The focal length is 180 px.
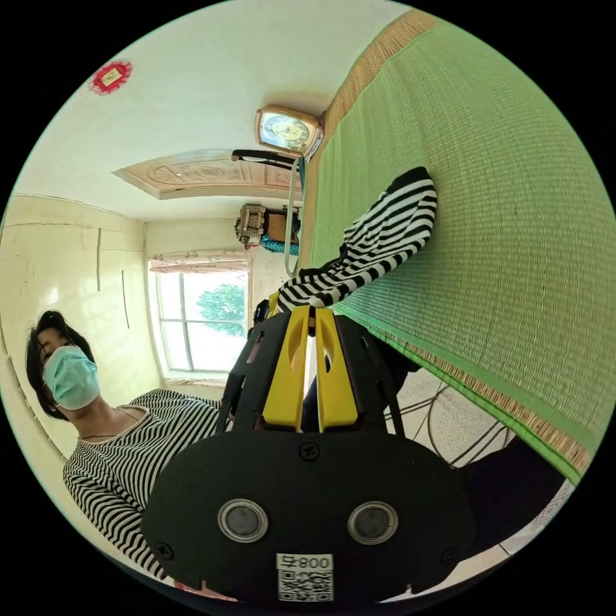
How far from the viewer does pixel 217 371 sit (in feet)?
11.637

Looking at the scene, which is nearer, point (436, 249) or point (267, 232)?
point (436, 249)

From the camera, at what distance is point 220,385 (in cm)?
322.4

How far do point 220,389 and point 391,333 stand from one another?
151.40 inches

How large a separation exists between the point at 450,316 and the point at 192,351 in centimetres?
426.3

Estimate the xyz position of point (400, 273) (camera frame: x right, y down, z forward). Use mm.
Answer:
(154, -64, 275)

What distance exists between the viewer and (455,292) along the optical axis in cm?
17.4

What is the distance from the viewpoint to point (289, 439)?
47mm

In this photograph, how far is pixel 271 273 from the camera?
9.975ft

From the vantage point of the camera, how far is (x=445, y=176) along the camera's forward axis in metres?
0.161

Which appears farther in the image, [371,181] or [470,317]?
[371,181]

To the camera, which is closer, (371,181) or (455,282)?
(455,282)

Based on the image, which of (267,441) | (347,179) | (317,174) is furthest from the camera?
(317,174)

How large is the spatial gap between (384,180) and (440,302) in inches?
10.79

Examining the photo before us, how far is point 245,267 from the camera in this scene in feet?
9.355

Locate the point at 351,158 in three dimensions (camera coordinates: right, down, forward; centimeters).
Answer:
(12.4, -45.1, 40.6)

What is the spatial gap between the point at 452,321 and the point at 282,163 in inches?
58.78

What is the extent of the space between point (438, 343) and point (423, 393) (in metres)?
0.697

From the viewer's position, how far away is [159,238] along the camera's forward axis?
7.869 feet

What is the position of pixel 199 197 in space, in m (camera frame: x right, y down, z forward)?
(-1.377, -1.419, 1.728)

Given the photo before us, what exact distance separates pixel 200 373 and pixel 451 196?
444.2 centimetres

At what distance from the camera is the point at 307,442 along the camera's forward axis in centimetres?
4.6

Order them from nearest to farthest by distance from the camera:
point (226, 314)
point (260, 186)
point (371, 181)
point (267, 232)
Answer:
point (371, 181) < point (260, 186) < point (267, 232) < point (226, 314)
